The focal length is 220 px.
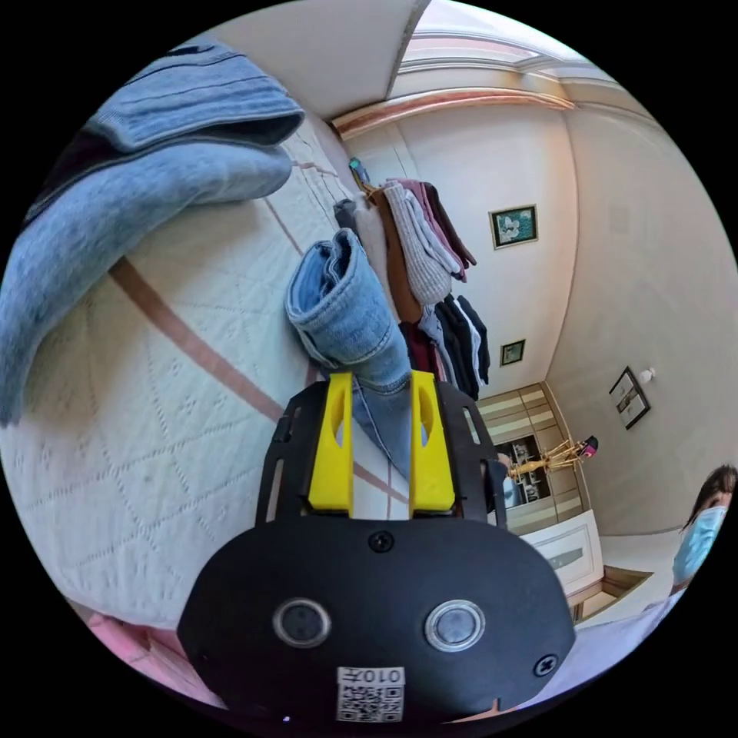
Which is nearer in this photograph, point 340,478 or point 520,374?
point 340,478

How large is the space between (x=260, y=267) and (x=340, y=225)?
393 mm

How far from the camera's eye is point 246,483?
0.103 m

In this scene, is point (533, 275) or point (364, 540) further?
point (533, 275)

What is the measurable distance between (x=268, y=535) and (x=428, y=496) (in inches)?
1.97

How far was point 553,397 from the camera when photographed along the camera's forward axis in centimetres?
377.9

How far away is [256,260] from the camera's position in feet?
0.514

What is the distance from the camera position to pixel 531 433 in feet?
12.246

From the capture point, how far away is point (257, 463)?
115 mm

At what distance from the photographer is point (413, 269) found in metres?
0.511

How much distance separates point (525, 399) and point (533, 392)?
269 millimetres

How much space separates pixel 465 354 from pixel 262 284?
0.719 m

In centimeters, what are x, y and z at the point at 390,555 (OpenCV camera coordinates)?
(0.5, 4.5, 4.3)

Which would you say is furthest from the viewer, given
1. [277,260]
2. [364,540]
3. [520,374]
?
[520,374]

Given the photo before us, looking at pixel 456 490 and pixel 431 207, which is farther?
pixel 431 207

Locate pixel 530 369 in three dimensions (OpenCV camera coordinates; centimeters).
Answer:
(335.7, -14.1, 379.2)

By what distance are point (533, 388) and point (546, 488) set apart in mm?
2244

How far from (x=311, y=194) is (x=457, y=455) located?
491mm

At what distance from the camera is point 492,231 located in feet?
6.369

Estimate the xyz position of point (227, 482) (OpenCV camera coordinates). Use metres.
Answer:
(-0.077, 0.057, 0.093)

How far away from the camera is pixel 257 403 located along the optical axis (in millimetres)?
128

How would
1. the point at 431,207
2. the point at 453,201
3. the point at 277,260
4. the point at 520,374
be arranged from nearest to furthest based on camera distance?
the point at 277,260
the point at 431,207
the point at 453,201
the point at 520,374

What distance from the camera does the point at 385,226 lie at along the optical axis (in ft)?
1.432
